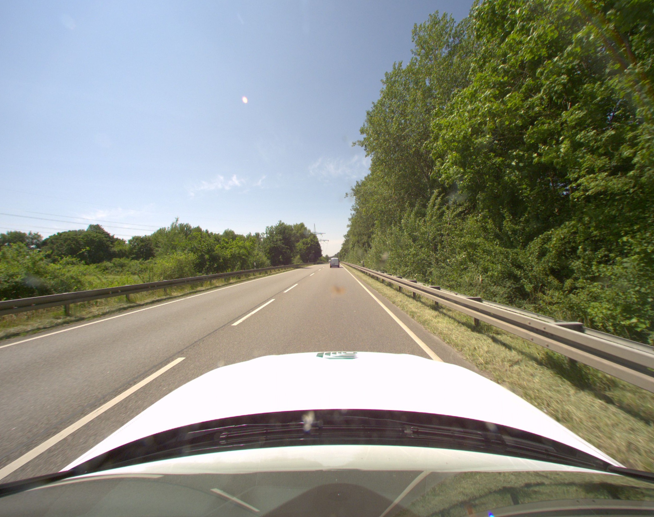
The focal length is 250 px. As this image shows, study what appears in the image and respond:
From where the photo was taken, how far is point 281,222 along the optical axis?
48.8 meters

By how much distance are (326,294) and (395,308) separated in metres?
4.02

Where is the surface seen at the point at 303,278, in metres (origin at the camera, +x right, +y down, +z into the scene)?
(-1.89, 1.57, 20.22)

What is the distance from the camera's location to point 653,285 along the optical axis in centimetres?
442

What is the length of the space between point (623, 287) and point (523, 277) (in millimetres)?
3198

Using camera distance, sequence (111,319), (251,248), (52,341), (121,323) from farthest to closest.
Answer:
(251,248) → (111,319) → (121,323) → (52,341)

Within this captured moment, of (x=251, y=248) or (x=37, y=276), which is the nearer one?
(x=37, y=276)

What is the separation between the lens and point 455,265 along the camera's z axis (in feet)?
36.3

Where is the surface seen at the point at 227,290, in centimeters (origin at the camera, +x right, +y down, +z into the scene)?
(-500, 161, 1285)

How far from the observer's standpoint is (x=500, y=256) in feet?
27.7

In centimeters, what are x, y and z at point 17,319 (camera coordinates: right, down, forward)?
(-912, 177, 768)

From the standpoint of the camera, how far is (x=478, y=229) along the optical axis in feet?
33.2

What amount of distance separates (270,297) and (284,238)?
38330 mm

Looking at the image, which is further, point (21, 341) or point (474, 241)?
point (474, 241)

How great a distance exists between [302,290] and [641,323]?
419 inches

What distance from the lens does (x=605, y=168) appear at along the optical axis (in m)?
5.24

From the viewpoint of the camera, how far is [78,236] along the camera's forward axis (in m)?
78.6

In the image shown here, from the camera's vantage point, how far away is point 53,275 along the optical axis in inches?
413

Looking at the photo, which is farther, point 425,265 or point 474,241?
point 425,265

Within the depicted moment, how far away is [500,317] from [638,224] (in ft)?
14.7

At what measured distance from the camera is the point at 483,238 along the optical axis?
9995 mm

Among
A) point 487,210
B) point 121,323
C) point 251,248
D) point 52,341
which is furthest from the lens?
point 251,248

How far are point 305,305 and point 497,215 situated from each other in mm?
8083
